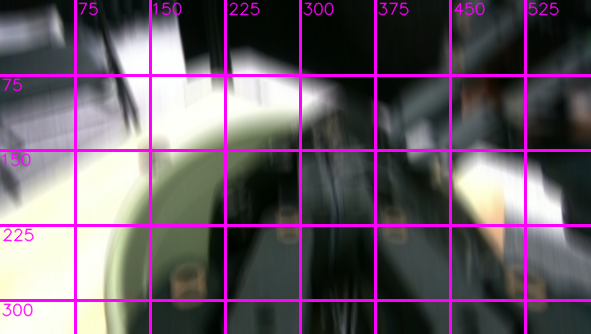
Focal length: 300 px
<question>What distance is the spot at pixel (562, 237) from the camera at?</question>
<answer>3.9ft.</answer>
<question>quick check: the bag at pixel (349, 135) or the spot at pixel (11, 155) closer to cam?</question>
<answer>The bag at pixel (349, 135).</answer>
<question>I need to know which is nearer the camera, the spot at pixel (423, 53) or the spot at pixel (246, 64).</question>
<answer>The spot at pixel (423, 53).</answer>
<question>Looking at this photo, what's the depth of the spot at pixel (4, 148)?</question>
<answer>4.2ft.</answer>
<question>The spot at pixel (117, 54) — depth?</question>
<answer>6.3ft.</answer>
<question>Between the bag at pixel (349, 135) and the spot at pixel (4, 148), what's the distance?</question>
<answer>5.6ft.</answer>
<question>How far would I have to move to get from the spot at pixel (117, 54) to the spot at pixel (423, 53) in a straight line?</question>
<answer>6.0ft.</answer>
